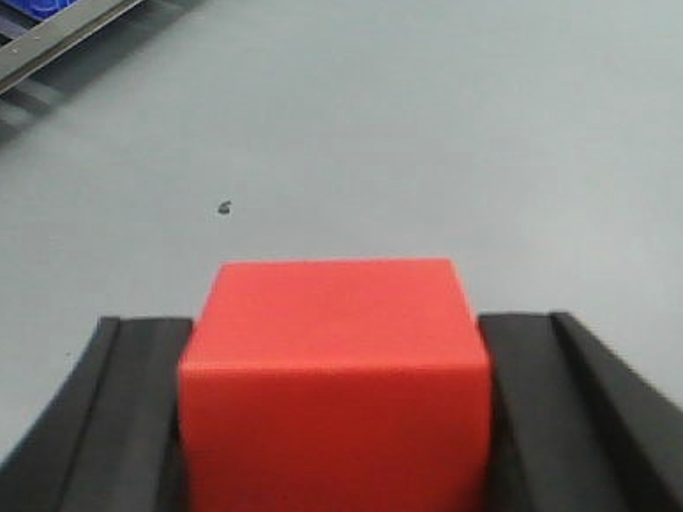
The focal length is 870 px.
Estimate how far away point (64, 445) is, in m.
0.092
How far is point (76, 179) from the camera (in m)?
1.727
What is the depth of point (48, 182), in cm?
173.1
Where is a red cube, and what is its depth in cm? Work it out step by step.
Location: (334, 378)
Endpoints: (182, 424), (489, 424)
Apparent size = 489 - 182 = 307 px
True size ≈ 3.4 cm
Distance = focal length * true size / apparent size = 870 * 3.4 / 307 = 9.6 cm
